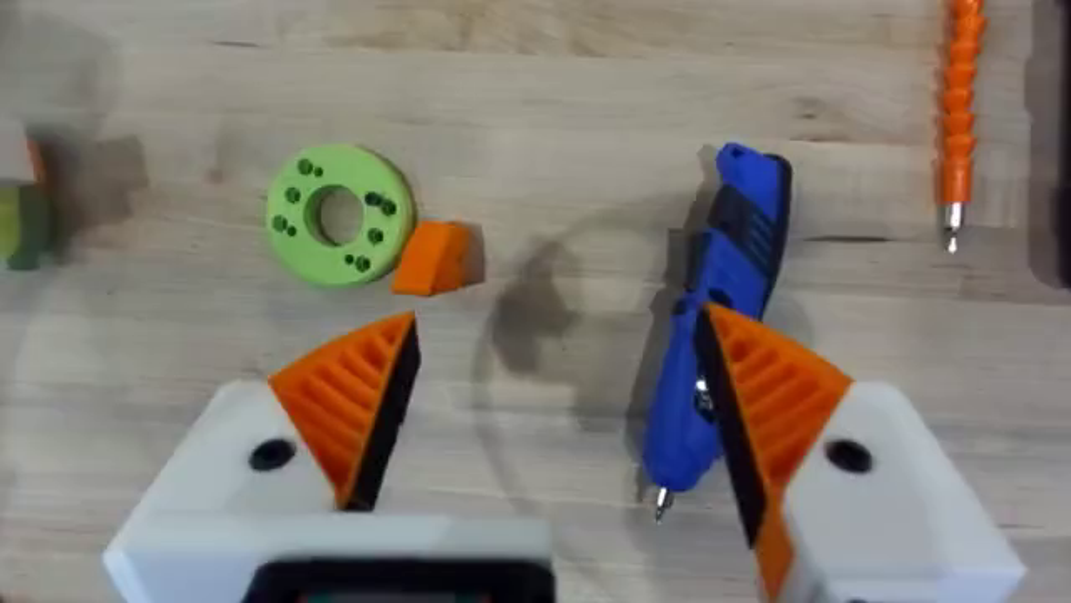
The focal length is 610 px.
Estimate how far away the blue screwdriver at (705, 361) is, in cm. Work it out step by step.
True size ≈ 22.5 cm
Opposite edges: (660, 521), (764, 154)
Size in the image = √((764 - 660)² + (521 - 154)²) = 381 px
Depth = focal length × true size / size in the image = 610 × 22.5 / 381 = 36.0 cm
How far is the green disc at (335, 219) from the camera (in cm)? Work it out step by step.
True size ≈ 8.8 cm
Opposite edges: (306, 279), (369, 151)
Size in the image = √((369 - 306)² + (279 - 151)²) = 143 px
Depth = focal length × true size / size in the image = 610 × 8.8 / 143 = 37.5 cm
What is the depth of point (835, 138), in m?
0.373
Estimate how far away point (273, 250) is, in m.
0.399
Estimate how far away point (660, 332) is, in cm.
38.6
